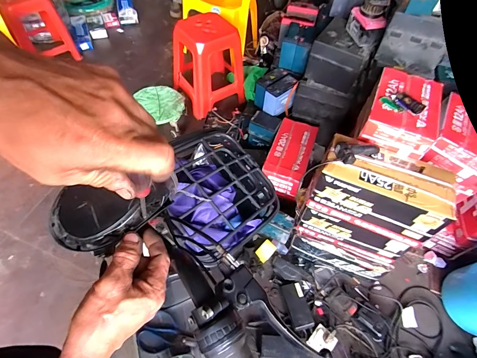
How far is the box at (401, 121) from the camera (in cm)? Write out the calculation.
Opposite edges: (420, 77), (392, 152)
Physical size: about 27.6 cm
Apparent size = sqrt((420 - 392)^2 + (152 - 77)^2) = 80 px
Focal length: about 290 px
Distance from the camera = focal length * physical size / apparent size = 290 * 27.6 / 80 = 100.0 cm
